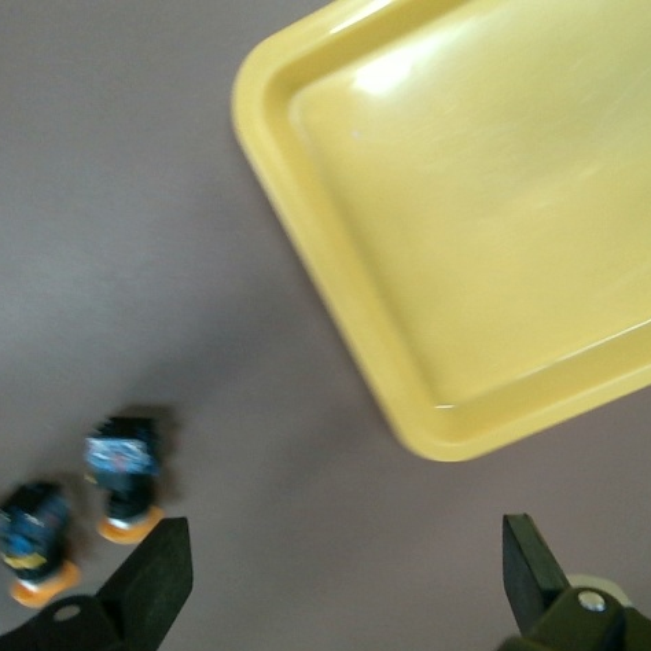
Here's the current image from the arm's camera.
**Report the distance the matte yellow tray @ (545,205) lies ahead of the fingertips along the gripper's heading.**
Roughly 16.4 centimetres ahead of the tips.

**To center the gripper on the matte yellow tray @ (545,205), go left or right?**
Looks like right.

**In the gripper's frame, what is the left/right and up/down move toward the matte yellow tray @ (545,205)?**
Go 10.9 centimetres right and 11.6 centimetres up.

